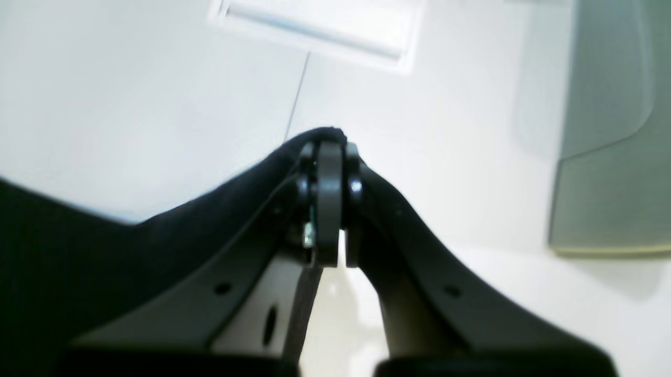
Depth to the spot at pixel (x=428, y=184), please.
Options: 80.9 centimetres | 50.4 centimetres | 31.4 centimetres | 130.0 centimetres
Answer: 31.4 centimetres
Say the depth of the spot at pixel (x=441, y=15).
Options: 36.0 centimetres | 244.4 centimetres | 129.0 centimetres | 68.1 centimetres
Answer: 36.0 centimetres
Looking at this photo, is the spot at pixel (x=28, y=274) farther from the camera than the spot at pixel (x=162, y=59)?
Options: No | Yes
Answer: No
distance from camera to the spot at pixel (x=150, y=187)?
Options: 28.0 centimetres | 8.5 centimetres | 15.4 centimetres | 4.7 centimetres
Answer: 28.0 centimetres
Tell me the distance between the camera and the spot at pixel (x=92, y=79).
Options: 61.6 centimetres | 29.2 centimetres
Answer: 29.2 centimetres
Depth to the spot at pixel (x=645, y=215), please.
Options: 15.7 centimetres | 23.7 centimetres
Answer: 23.7 centimetres
